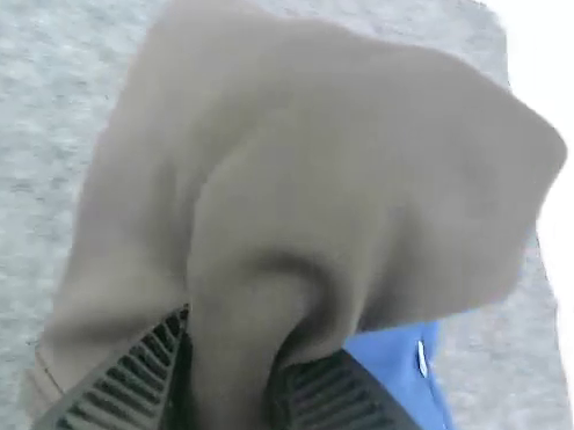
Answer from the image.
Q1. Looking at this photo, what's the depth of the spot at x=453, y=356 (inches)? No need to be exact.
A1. 15 inches

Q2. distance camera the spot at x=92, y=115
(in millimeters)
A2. 291 millimeters

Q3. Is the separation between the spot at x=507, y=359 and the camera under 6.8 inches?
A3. nope

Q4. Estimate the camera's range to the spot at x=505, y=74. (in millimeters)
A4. 525 millimeters

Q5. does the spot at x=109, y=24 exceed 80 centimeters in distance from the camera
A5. nope

